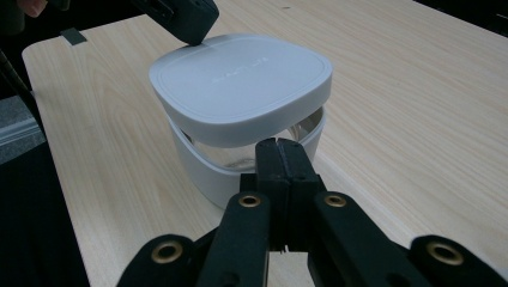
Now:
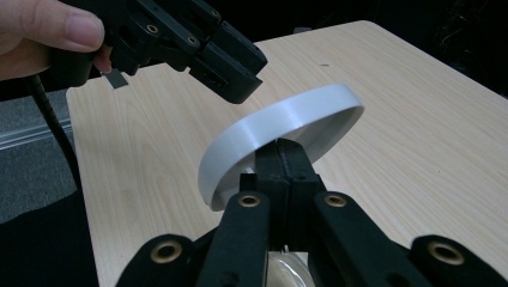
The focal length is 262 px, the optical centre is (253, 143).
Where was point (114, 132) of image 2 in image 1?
[74, 81]
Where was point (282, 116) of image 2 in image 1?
moved
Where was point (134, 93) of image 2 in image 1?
[94, 47]
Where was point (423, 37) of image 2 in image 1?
out of view
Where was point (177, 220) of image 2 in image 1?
[142, 146]
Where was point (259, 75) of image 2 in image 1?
[220, 22]
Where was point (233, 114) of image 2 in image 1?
[195, 55]
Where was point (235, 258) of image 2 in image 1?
on the gripper
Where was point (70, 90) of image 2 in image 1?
[25, 50]
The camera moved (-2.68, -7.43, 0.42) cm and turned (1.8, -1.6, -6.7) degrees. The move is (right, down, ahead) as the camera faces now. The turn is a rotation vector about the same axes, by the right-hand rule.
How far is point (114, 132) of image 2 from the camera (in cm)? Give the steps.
Match in image 1: (74, 81)
Lens distortion: small
With the camera's turn undone = (74, 81) rotated by (-1.8, 1.6, 6.7) degrees = (94, 71)
Parallax in y = 71 - 132 = -61 px
Pixels from centre = 71 - 143 = -72 px
Depth = (focal length × move down - pixels from centre × move ahead) / parallax = (262 × (-7.43) - (-72) × 0.42) / (-61) = (-1946.66 - (-30.24)) / (-61) = -1916.42 / (-61) = 31.4 cm
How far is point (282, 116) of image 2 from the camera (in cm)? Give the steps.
Match in image 1: it moved, so can't triangulate
Depth ≈ 9.1 cm
